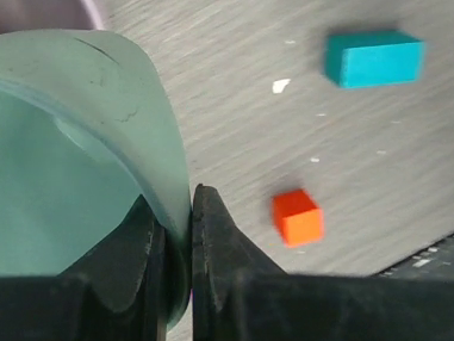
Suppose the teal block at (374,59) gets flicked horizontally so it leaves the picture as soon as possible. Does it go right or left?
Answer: Right
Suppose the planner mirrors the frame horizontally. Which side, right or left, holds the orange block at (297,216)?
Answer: Left
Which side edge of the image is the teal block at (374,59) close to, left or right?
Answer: Right
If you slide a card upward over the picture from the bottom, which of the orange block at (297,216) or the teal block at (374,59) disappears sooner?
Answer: The orange block
